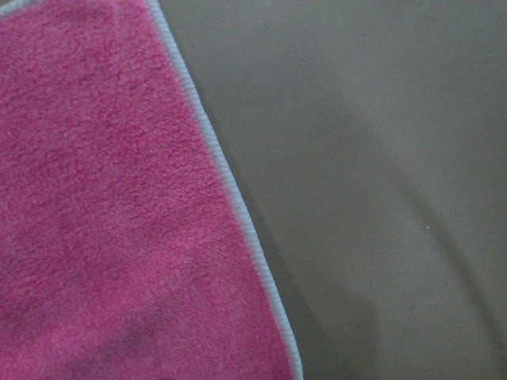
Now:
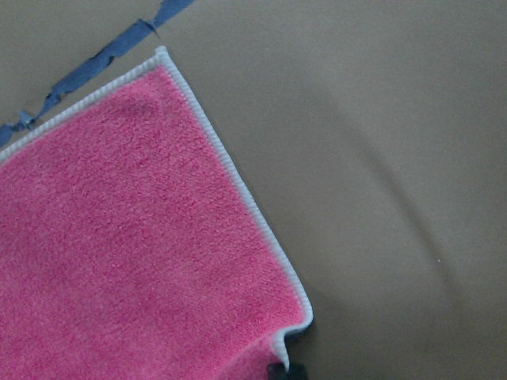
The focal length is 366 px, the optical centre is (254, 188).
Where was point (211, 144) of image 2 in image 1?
[172, 64]
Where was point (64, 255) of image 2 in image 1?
out of view
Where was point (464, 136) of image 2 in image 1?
[471, 88]
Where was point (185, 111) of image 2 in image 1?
[146, 21]
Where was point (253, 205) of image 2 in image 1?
[215, 143]
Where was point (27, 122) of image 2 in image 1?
out of view
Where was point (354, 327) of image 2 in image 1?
[321, 305]
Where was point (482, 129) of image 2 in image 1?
[492, 81]
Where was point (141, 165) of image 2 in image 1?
[84, 81]
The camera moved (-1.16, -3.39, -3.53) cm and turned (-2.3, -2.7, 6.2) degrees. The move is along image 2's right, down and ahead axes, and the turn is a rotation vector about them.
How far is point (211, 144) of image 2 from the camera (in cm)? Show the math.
In image 1: (172, 64)
Lens distortion: small
With the camera's turn undone = (172, 64) rotated by (2.3, 2.7, -6.2) degrees = (175, 58)
Parallax in y = 58 - 144 = -86 px
Pixels from centre = 58 - 188 = -130 px
Depth = (focal length * move down - pixels from centre * move ahead) / parallax = (366 * (-3.39) - (-130) * (-3.53)) / (-86) = (-1240.74 - 458.9) / (-86) = -1699.64 / (-86) = 19.8 cm
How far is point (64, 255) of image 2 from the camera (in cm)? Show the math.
In image 1: out of view, so can't triangulate
Depth by eye ≈ 20.9 cm
